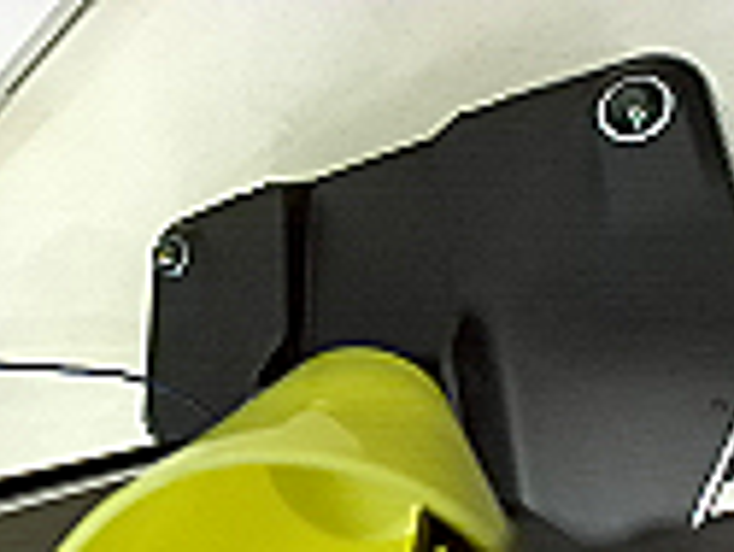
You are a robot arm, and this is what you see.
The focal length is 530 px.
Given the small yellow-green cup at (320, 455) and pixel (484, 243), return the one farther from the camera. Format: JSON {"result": "pixel (484, 243)"}
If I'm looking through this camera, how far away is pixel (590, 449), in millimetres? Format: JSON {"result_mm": 395}
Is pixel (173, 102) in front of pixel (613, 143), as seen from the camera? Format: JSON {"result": false}
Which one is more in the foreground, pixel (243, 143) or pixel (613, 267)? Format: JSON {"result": "pixel (613, 267)"}
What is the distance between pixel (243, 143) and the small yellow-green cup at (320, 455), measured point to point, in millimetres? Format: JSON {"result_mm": 998}
